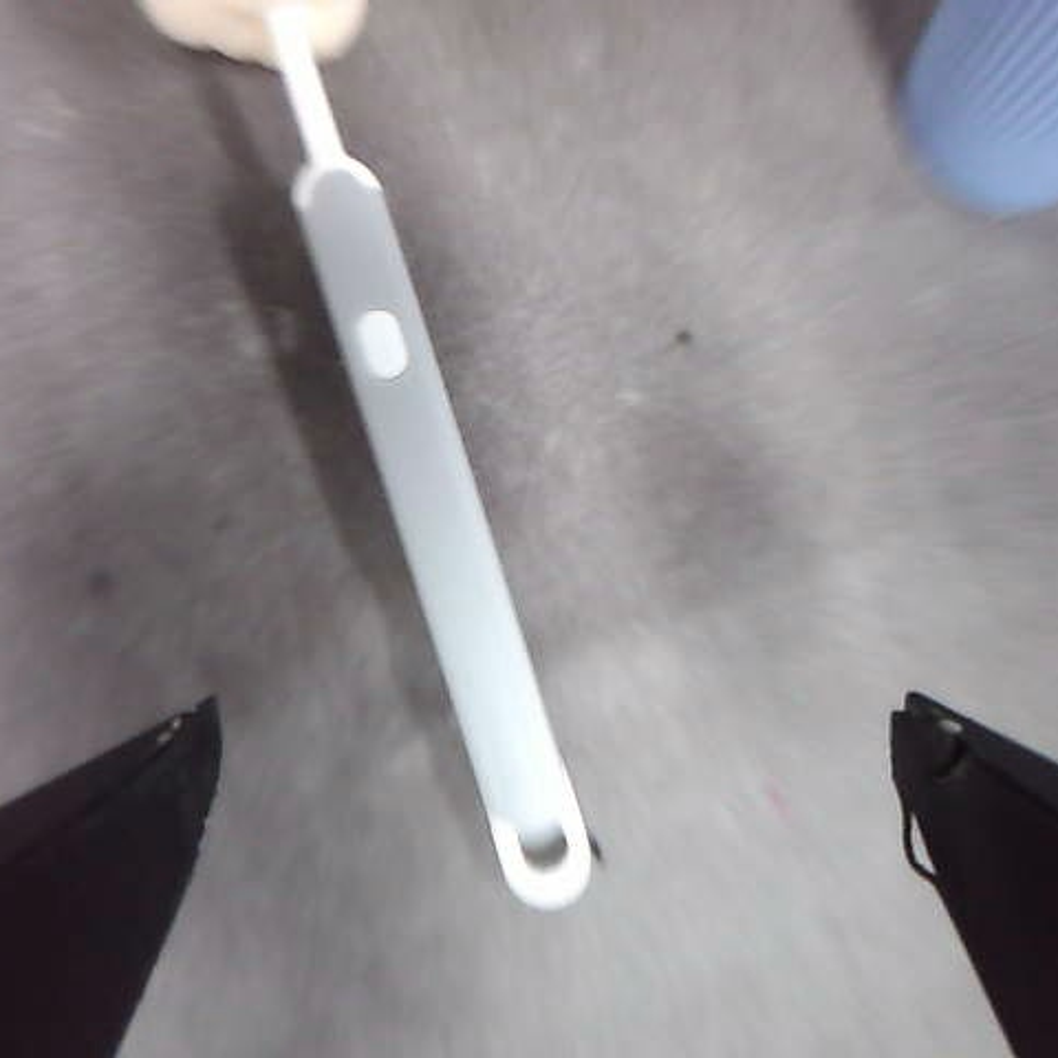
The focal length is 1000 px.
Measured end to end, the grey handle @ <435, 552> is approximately 6.7 in.
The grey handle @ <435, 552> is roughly 0.7 in across.
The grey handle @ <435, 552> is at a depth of 8.7 in.
